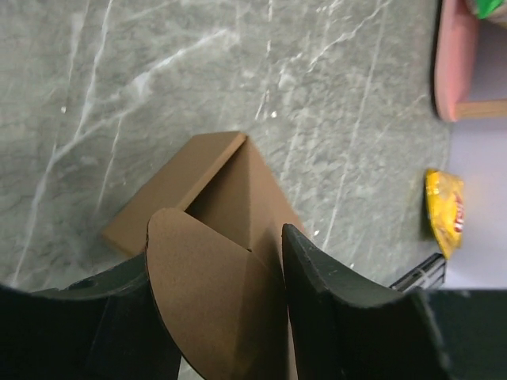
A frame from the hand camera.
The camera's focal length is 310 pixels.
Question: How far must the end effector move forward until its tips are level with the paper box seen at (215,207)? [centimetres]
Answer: Roughly 0.8 centimetres

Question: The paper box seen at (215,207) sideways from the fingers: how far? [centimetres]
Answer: Left by 1.2 centimetres

